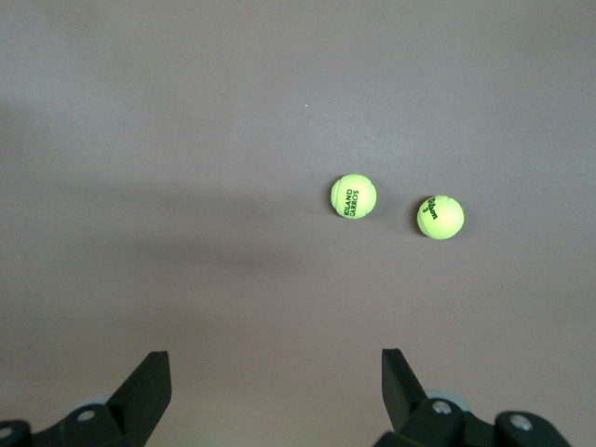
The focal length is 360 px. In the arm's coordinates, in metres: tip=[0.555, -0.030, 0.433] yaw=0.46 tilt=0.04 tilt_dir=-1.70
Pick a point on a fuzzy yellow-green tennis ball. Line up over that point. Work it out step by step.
Fuzzy yellow-green tennis ball: at (352, 191)
Where the gripper would land: (297, 221)
Offset right in the picture ≈ 0.083 m
Offset up in the picture ≈ 0.052 m
Picture right, in the arm's axes = (cos(yaw), sin(yaw)) = (cos(0.46), sin(0.46)) = (0.896, 0.444)
Picture up, in the arm's axes = (-sin(yaw), cos(yaw)) = (-0.444, 0.896)
Move = offset right × picture right + offset up × picture up = 0.083 × (0.896, 0.444) + 0.052 × (-0.444, 0.896) = (0.051, 0.083) m
Goal = tip + move = (0.555, -0.030) + (0.051, 0.083) = (0.606, 0.053) m
Length of the move = √(0.051² + 0.083²) = 0.097 m
Lined up before moving (within 0.02 m)? 0.097 ≥ 0.02, so no
